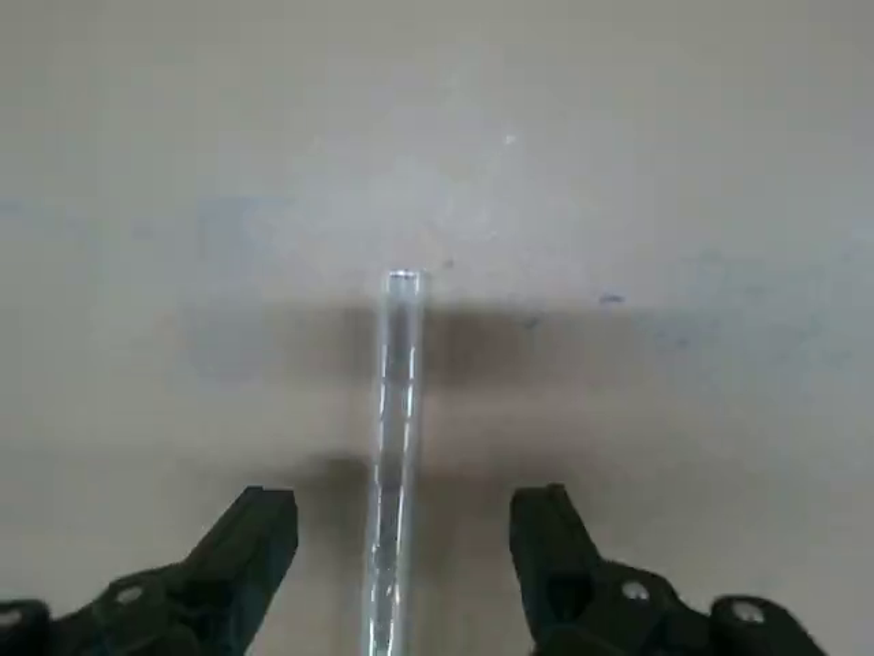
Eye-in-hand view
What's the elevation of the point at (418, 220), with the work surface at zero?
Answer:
0.000 m.
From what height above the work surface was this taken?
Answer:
0.198 m.
